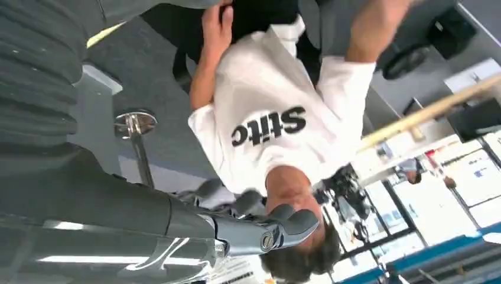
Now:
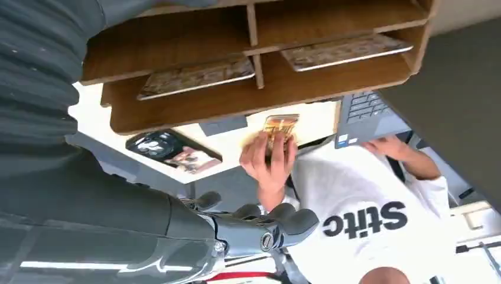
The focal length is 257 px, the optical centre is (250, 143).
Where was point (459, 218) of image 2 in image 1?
[406, 134]
